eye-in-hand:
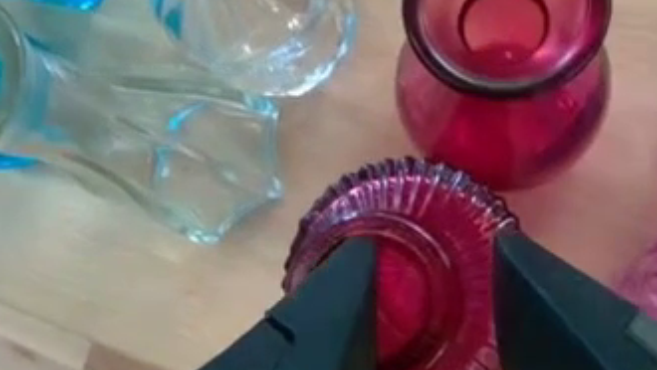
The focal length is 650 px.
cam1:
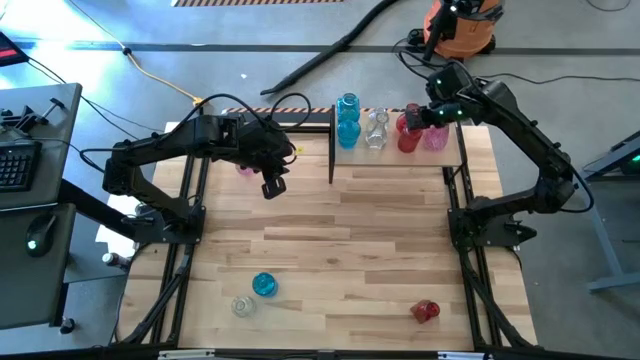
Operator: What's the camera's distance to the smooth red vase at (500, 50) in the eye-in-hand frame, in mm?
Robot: The smooth red vase at (500, 50) in the eye-in-hand frame is at a depth of 141 mm.
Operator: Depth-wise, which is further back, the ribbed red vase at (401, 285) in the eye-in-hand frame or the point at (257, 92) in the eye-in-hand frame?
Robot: As for the ribbed red vase at (401, 285) in the eye-in-hand frame and the point at (257, 92) in the eye-in-hand frame, the farther away is the point at (257, 92) in the eye-in-hand frame.
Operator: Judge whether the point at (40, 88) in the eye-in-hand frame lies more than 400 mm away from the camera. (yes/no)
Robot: no
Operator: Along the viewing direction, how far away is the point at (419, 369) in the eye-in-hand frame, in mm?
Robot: The point at (419, 369) in the eye-in-hand frame appears at a camera distance of 108 mm.
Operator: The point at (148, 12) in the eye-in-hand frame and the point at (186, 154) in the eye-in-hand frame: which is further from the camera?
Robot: Of the point at (148, 12) in the eye-in-hand frame and the point at (186, 154) in the eye-in-hand frame, the camera is farther from the point at (148, 12) in the eye-in-hand frame.
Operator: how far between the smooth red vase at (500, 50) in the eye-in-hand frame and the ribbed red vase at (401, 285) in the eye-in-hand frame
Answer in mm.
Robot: The smooth red vase at (500, 50) in the eye-in-hand frame and the ribbed red vase at (401, 285) in the eye-in-hand frame are 63 mm apart.
